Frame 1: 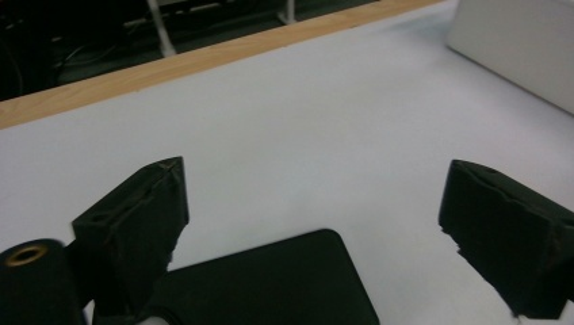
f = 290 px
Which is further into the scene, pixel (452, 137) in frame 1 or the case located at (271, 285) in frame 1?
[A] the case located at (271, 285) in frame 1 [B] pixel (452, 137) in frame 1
[B] pixel (452, 137) in frame 1

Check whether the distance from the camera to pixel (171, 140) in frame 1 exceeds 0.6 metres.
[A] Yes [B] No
[B] No

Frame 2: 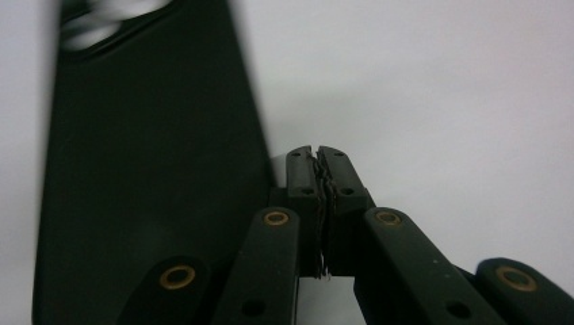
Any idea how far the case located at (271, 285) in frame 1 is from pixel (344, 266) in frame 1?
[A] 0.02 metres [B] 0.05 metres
[B] 0.05 metres

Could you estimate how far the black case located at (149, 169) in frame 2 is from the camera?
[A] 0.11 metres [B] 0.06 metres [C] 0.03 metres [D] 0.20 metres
[A] 0.11 metres

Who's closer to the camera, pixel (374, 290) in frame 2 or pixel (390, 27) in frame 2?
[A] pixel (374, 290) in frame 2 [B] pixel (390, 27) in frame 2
[A] pixel (374, 290) in frame 2

